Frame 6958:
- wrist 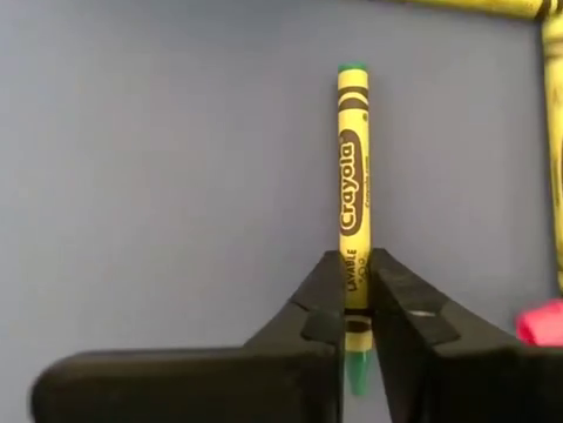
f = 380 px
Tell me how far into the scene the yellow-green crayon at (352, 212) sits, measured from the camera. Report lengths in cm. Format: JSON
{"value_cm": 10.2}
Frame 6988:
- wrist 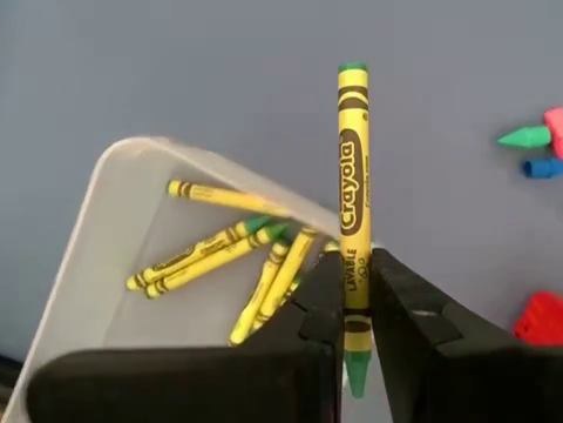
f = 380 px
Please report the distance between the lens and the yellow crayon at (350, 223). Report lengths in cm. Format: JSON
{"value_cm": 10.1}
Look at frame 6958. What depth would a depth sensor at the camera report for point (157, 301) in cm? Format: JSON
{"value_cm": 12.1}
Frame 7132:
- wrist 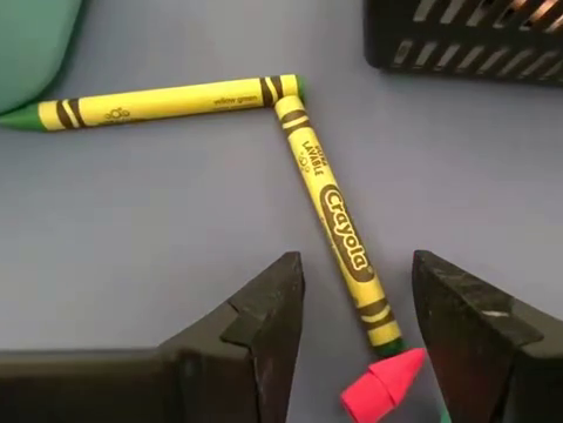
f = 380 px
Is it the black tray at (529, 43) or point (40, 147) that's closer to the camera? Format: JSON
{"value": "black tray at (529, 43)"}
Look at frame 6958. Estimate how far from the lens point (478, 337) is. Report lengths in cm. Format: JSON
{"value_cm": 5.8}
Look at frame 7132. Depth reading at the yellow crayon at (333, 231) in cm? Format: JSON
{"value_cm": 10.4}
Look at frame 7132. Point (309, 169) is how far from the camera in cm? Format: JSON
{"value_cm": 10.9}
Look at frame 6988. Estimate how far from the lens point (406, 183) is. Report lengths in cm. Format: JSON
{"value_cm": 19.7}
